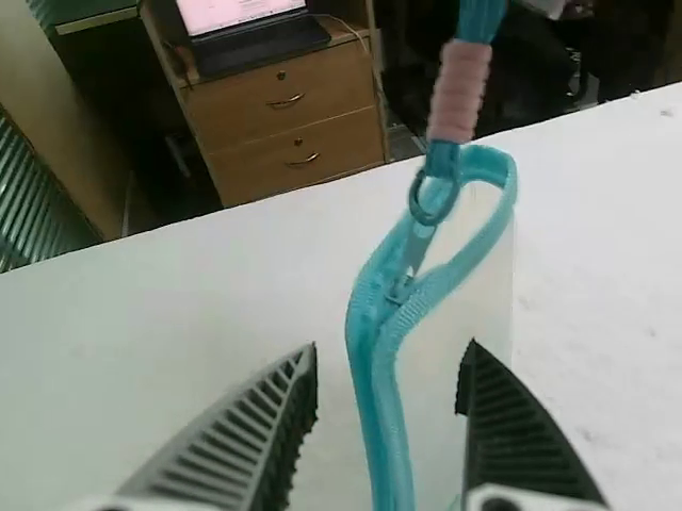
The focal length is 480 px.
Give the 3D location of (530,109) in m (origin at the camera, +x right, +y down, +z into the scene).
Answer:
(0.723, -0.568, 1.864)

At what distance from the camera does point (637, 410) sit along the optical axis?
1.095 ft

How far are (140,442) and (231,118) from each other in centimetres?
98.6

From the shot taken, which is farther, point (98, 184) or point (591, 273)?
point (98, 184)

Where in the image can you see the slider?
(404, 281)

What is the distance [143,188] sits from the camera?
1.594 meters

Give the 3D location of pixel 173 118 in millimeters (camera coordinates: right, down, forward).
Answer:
(-623, -505, 1774)

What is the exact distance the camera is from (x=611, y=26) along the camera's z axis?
5.139 ft

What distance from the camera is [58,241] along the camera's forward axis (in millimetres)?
1014

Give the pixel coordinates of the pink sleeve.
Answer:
(458, 89)

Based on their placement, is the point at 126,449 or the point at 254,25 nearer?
the point at 126,449

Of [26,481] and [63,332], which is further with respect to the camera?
[63,332]

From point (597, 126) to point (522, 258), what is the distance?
0.248 m

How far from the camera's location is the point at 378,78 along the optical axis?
1.300 meters

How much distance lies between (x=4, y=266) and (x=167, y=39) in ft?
2.119

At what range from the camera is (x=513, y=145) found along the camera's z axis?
58.1 centimetres

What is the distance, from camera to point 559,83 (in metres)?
1.757

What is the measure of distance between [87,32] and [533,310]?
1591mm

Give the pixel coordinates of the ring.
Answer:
(426, 196)

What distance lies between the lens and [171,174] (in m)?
1.897

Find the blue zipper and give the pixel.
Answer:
(375, 427)
